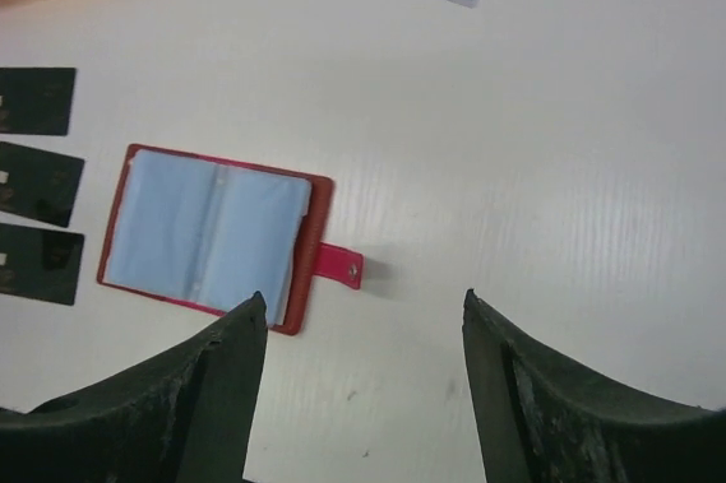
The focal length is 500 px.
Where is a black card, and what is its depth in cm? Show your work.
Location: (29, 100)
Edges: (28, 134), (30, 68)
Size in the image = √((30 − 28)² + (134 − 68)²) = 66 px
Physical size ≈ 5.3 cm
Distance from the camera = focal length × physical size / size in the image = 500 × 5.3 / 66 = 40.2 cm
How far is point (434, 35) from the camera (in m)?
0.317
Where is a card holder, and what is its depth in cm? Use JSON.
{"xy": [208, 231], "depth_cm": 32.9}
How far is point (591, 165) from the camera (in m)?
0.289
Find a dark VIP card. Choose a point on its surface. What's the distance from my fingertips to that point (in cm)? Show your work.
Where the fingertips would meet: at (363, 312), depth ≈ 14.9 cm
Dark VIP card: at (32, 182), depth ≈ 37.8 cm
Forward = object depth − fingertip depth = 37.8 − 14.9 = 22.9 cm
Right of the fingertips ≈ -26.2 cm
Down from the fingertips ≈ -6.8 cm
Total distance = √(forward² + right² + down²) = √(22.9² + (-26.2)² + (-6.8)²) = 35.5 cm
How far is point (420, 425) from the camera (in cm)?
29.9
